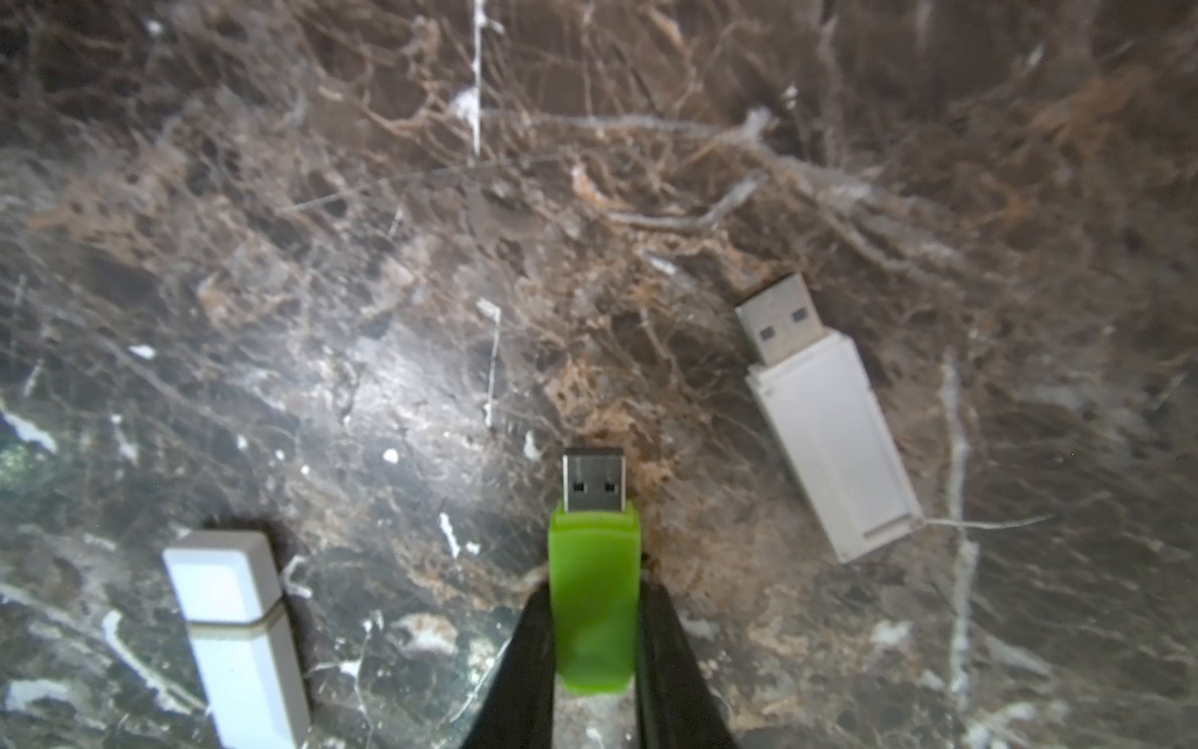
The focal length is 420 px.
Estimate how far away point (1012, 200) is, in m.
0.073
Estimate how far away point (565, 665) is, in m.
0.088
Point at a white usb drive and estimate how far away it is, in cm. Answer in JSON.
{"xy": [808, 383], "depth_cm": 7.5}
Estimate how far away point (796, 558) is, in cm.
9.3
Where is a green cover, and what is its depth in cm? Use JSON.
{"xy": [593, 539], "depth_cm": 8.2}
